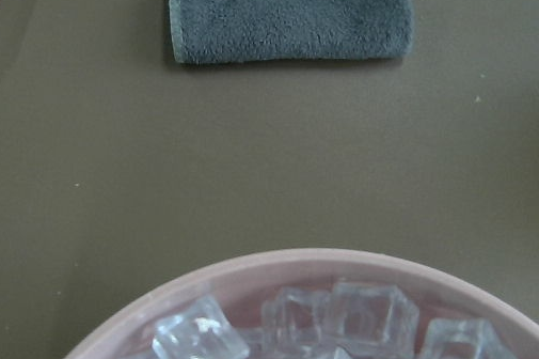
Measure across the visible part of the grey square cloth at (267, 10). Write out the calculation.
Actual size ≈ 12.1 cm
Endpoints: (170, 10), (411, 10)
Apparent size = 411 - 170 = 241 px
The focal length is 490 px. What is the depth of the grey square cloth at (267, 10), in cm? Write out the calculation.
Distance from the camera = focal length · actual size / apparent size = 490 · 12.1 / 241 = 24.6 cm
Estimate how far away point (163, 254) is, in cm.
24.4
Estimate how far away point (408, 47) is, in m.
0.251
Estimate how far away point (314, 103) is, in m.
0.257
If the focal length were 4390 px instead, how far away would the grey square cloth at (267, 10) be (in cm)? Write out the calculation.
Distance from the camera = focal length · actual size / apparent size = 4390 · 12.1 / 241 = 220.4 cm
